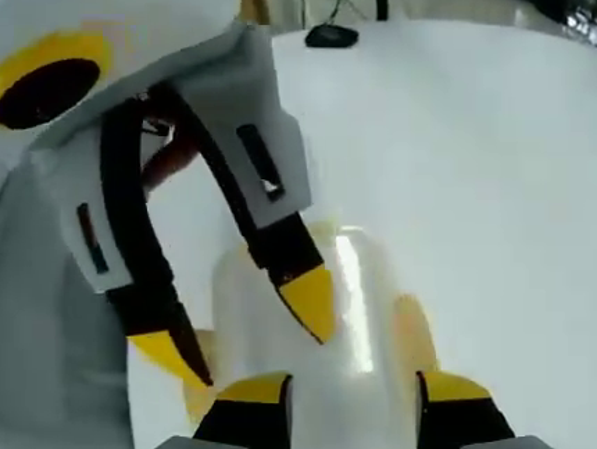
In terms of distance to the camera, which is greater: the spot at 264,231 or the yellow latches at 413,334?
yellow latches at 413,334
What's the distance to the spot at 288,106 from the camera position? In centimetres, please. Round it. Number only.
38
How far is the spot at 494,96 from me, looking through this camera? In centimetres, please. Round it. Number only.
33
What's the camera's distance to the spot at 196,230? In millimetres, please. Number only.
303
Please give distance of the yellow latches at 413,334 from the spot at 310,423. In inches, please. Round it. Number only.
4
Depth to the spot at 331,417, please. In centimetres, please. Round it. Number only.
19
